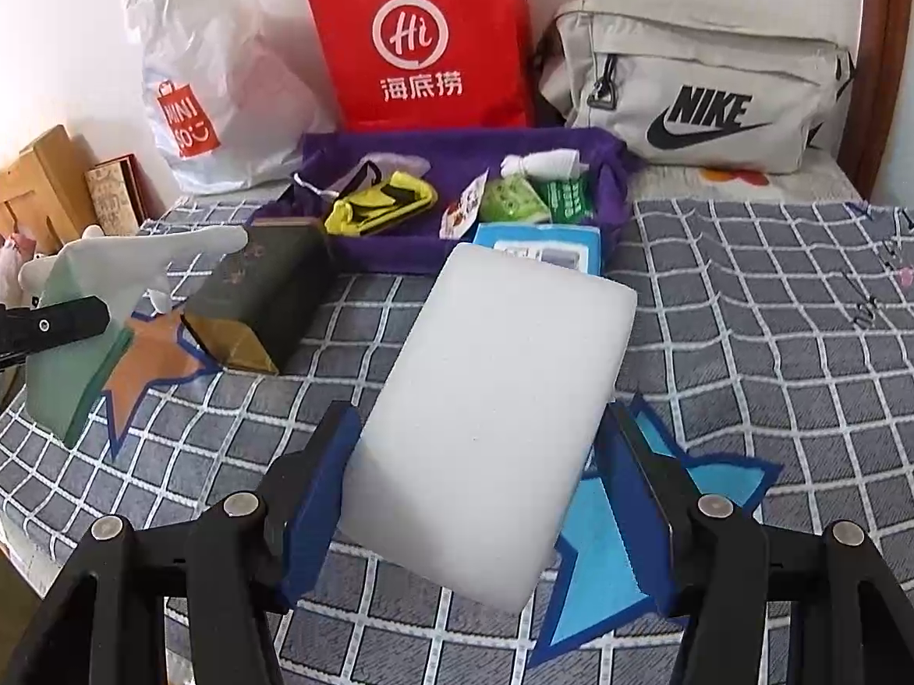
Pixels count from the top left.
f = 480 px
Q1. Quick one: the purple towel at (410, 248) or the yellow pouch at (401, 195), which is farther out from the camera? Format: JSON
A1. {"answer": "yellow pouch"}

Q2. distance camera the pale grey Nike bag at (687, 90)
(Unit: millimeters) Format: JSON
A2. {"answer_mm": 430}

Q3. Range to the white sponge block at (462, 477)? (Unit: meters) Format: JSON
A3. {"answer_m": 0.098}

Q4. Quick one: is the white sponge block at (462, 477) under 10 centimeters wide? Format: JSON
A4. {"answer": true}

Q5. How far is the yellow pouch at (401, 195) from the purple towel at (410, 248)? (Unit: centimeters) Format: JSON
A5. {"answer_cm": 9.3}

